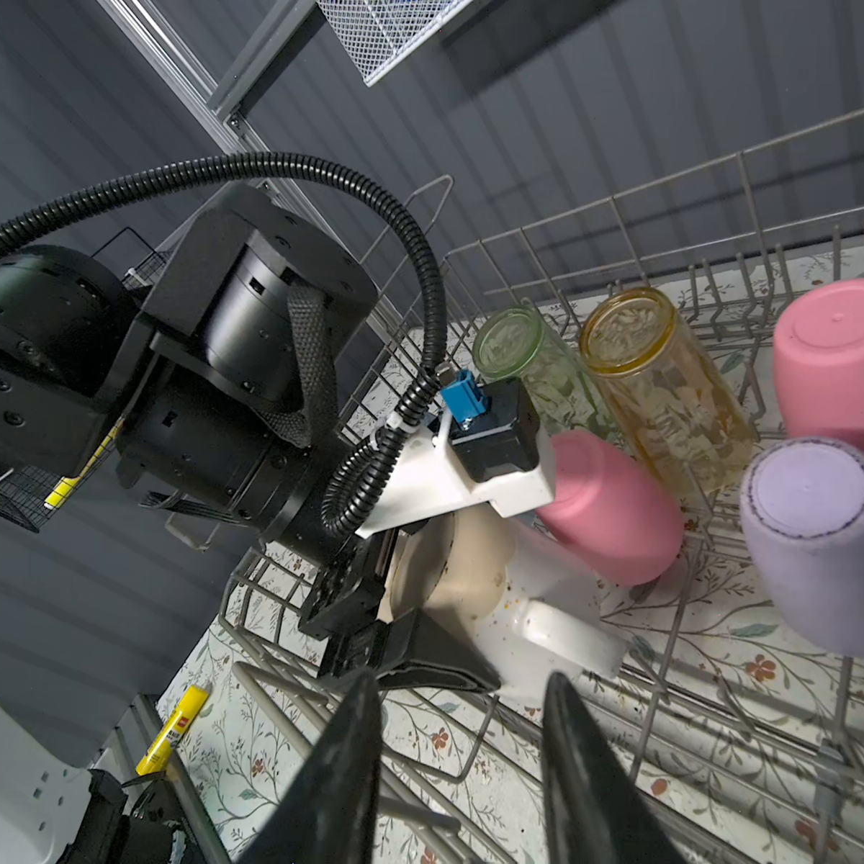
<question>Give the sideways, vertical and forward/back distances from the fingertips to the pink cup located at <857, 367>.
[A] left: 19.8 cm; up: 0.3 cm; forward: 15.9 cm [B] right: 19.8 cm; up: 0.3 cm; forward: 15.9 cm</question>
<answer>[B] right: 19.8 cm; up: 0.3 cm; forward: 15.9 cm</answer>
<question>what is distance of the white mug to the camera
[A] 16.1 cm [B] 24.1 cm</question>
<answer>[B] 24.1 cm</answer>
<question>Which way is the white mug, left or right of the gripper jaws?
[A] left [B] right</question>
<answer>[B] right</answer>
